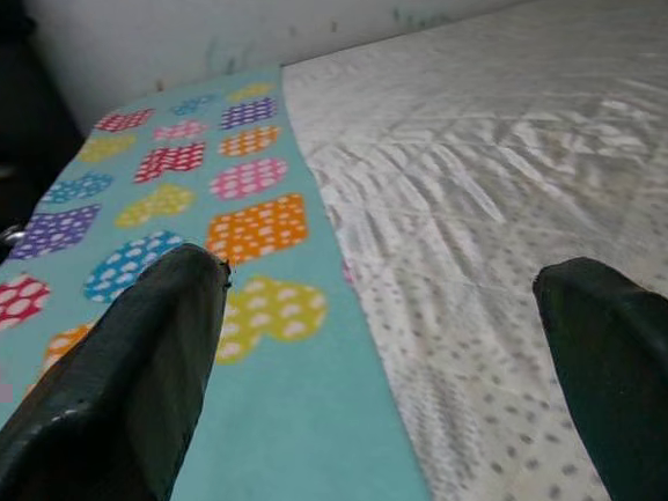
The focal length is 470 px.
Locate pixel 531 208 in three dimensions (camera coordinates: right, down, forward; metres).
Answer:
(0.219, -0.046, 0.518)

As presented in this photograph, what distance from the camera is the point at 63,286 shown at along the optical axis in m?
0.616

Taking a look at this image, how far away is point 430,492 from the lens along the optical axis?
29.3 centimetres

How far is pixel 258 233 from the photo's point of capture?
612 mm

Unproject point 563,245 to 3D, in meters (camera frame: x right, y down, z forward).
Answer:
(0.224, -0.004, 0.455)

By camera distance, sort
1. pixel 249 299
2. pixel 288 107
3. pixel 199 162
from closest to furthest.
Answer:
1. pixel 249 299
2. pixel 199 162
3. pixel 288 107

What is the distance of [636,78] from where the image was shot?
0.743 metres

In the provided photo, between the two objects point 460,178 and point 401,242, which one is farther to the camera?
point 460,178

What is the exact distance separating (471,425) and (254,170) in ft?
1.866

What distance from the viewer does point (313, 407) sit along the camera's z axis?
0.363 meters

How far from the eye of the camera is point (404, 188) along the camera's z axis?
2.046ft

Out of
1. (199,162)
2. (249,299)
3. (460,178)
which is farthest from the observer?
(199,162)

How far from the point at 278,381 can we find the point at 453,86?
0.717 metres

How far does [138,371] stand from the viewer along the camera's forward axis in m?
0.062

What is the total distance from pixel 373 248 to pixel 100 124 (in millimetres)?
960

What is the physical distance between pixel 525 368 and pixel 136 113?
115.7 cm

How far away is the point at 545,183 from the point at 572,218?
0.080 metres

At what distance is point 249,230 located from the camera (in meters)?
0.624

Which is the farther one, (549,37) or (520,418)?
(549,37)

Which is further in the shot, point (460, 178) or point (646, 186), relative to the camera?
point (460, 178)

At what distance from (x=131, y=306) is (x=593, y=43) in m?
1.111

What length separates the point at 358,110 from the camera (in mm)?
912

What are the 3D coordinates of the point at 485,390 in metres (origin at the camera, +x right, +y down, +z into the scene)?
(0.112, 0.103, 0.345)
